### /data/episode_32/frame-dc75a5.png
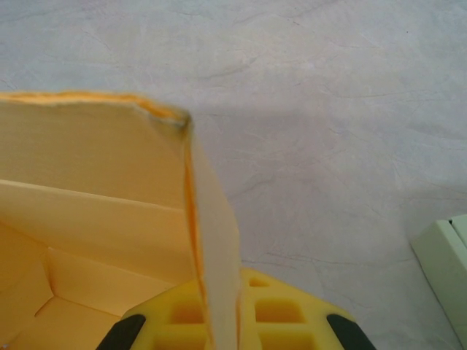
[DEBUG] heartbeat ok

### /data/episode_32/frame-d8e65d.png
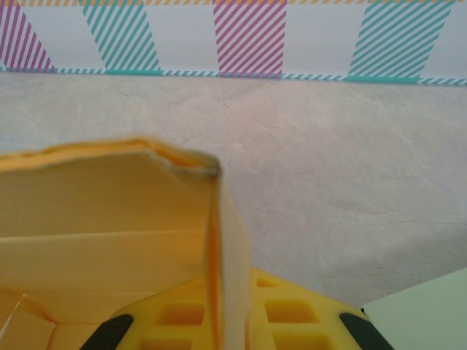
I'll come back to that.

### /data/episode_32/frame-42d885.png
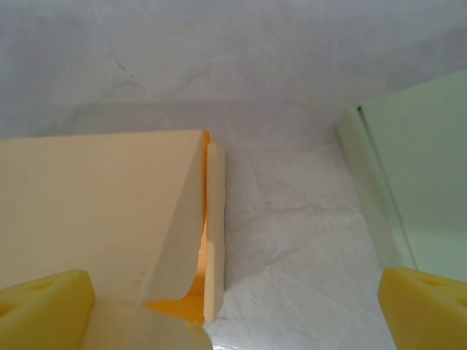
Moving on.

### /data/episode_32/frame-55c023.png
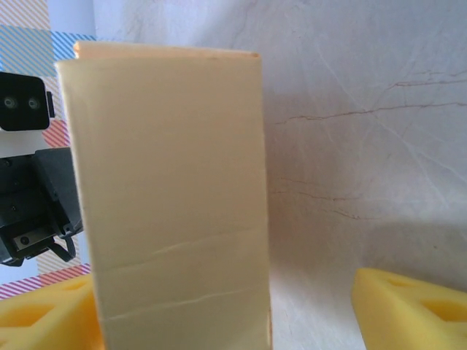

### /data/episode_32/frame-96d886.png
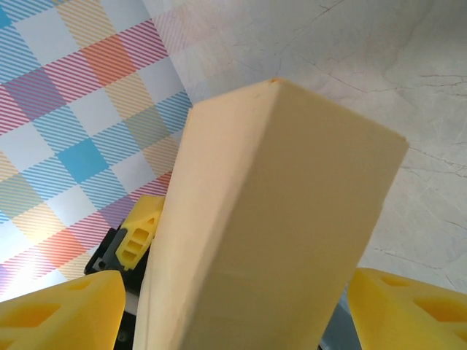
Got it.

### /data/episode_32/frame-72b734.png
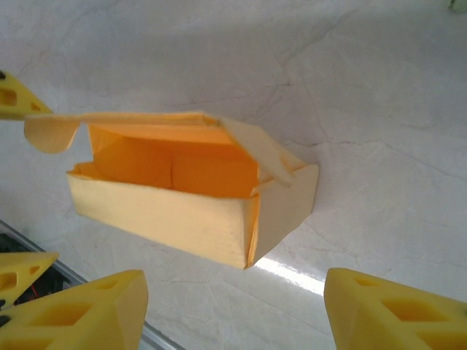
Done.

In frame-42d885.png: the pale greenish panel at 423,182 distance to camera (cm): 14.1
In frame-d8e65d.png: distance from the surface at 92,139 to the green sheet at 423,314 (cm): 32.4
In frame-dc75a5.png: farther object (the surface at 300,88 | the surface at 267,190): surface at 300,88
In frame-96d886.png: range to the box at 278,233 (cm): 7.1
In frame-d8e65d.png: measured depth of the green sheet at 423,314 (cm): 14.8
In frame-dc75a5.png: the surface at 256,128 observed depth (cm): 24.7
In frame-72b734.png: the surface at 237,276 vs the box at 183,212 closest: box at 183,212
